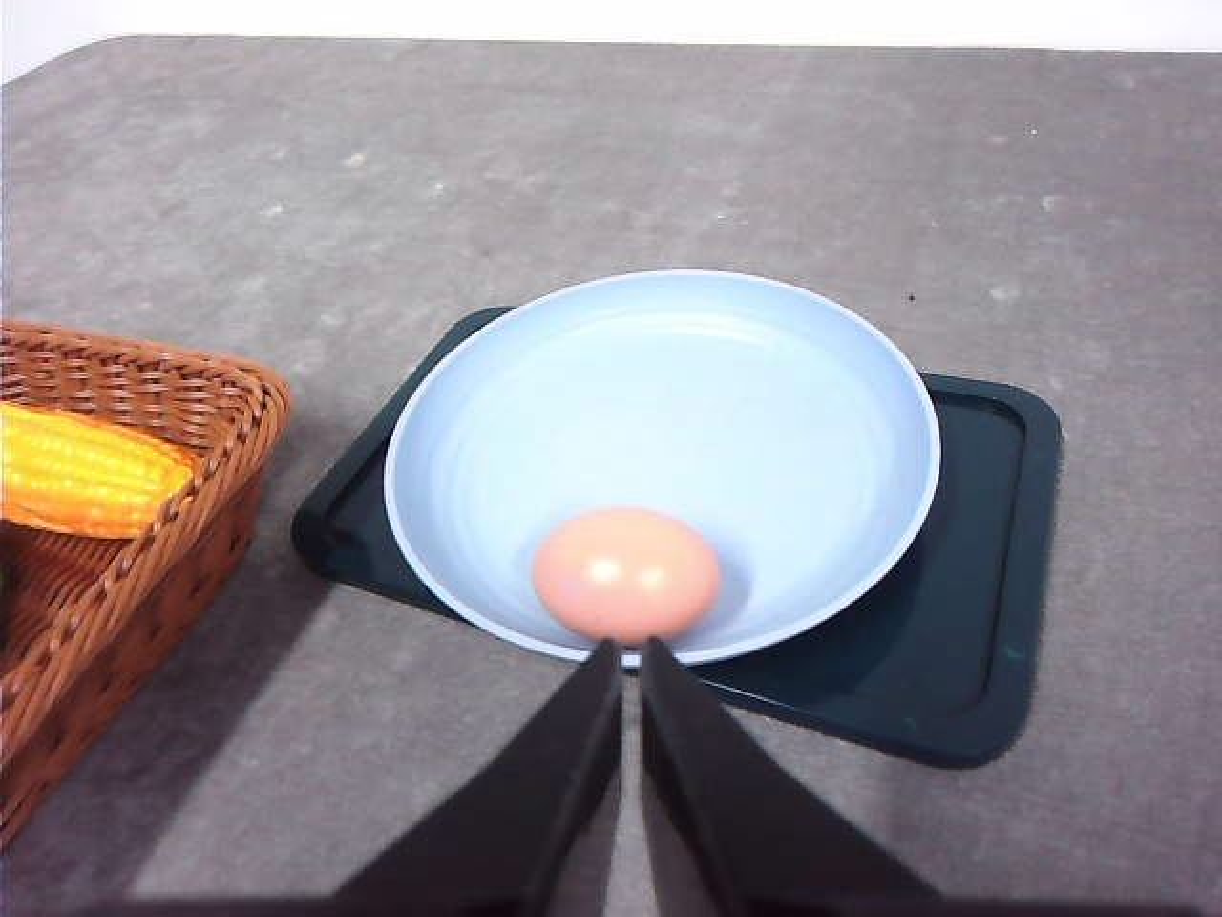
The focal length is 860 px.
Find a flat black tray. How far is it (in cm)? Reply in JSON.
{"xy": [974, 650], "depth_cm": 26.9}
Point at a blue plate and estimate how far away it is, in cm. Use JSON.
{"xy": [726, 402], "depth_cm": 35.3}
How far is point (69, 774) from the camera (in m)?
0.28
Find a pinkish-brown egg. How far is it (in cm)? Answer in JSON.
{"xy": [627, 574], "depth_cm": 25.5}
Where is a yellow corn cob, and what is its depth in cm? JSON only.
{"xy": [86, 470], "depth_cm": 30.7}
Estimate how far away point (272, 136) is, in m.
0.61
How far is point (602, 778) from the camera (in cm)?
8.8
